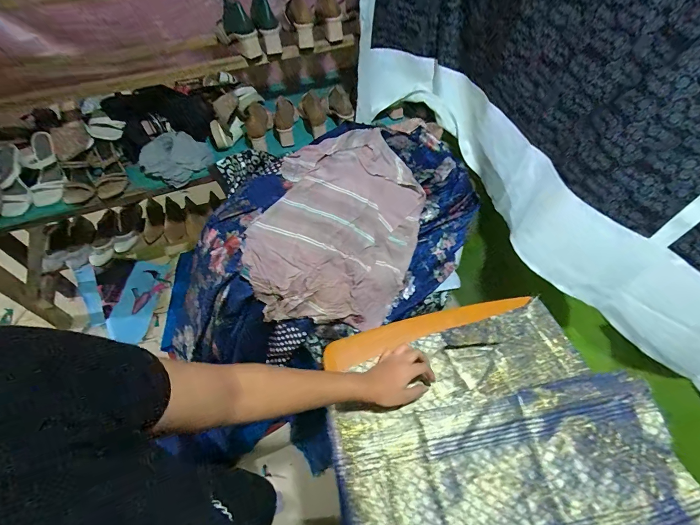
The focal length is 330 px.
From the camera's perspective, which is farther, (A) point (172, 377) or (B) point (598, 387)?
(B) point (598, 387)

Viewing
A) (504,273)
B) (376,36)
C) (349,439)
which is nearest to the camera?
(349,439)

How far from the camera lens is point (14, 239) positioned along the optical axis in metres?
1.189

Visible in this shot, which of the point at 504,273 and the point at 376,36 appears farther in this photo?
the point at 504,273

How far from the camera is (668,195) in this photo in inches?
22.06

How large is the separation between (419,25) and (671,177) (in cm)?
84.3

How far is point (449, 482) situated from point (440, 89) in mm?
1061

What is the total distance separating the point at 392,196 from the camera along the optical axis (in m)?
0.835

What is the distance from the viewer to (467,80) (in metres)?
1.005

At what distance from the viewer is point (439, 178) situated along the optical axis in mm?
934

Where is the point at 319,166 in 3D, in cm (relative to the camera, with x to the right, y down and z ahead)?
(-8.0, -24.9, 86.1)

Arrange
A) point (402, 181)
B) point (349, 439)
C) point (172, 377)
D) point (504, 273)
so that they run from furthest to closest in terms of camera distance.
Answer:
point (504, 273)
point (402, 181)
point (349, 439)
point (172, 377)

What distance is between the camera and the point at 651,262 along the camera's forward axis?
0.647 metres

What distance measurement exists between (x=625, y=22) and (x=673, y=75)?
136 mm

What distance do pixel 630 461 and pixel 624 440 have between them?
3.1 centimetres

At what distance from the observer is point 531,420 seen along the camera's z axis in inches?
21.60

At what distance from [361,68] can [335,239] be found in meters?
0.664

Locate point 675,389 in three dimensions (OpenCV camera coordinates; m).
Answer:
(0.757, 0.294, 0.770)

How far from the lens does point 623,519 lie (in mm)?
487

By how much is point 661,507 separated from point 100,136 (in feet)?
5.289

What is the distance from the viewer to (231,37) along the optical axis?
97.3 cm

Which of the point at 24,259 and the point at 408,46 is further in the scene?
the point at 24,259

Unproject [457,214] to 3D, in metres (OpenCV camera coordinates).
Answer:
(0.297, -0.131, 0.912)
